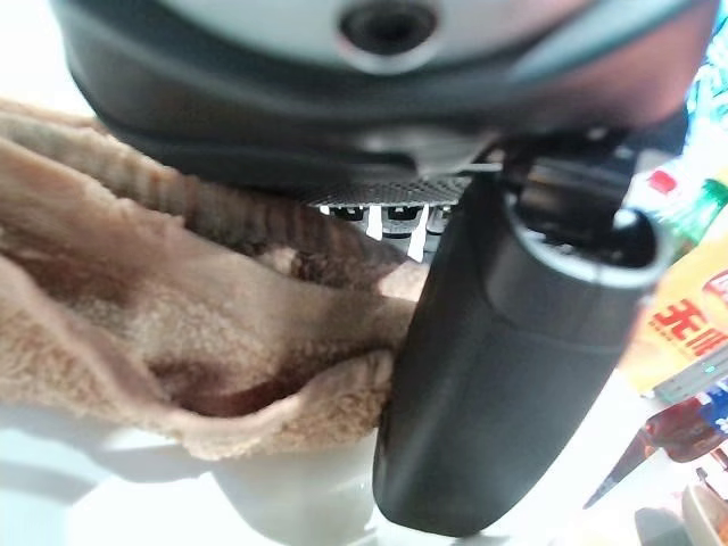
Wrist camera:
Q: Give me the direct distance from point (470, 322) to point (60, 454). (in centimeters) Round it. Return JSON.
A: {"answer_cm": 10}
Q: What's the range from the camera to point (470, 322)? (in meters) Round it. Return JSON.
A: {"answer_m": 0.06}
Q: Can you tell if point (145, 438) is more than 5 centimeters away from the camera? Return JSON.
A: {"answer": true}
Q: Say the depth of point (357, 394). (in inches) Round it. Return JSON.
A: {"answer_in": 3}
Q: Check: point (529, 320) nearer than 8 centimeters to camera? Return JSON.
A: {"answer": true}
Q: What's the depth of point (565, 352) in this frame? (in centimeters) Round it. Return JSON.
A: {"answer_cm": 6}
